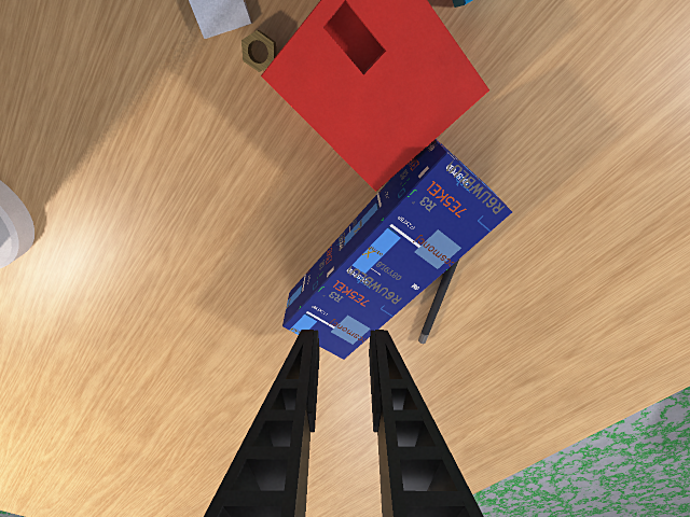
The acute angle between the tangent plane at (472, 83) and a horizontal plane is 0 deg.
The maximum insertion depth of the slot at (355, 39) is 1 cm.
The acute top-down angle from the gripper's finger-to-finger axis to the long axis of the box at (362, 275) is 52 deg.
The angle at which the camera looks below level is 57 deg.
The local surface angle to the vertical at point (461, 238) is 90 deg.
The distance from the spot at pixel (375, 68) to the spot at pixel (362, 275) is 13 cm.
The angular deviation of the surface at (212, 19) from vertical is 90 deg.
